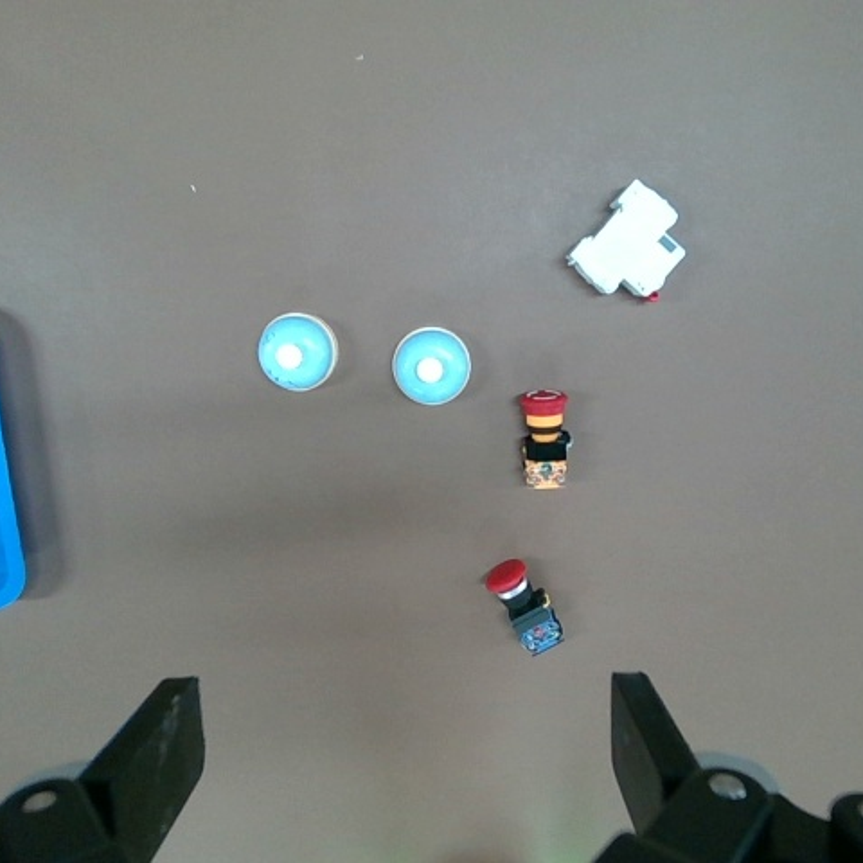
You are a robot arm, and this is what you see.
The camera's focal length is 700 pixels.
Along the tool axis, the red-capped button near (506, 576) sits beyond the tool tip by 16.6 inches.
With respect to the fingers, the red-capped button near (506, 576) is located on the right.
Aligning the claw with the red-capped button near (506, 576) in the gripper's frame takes 2.4 inches to the right and 4.4 inches down.
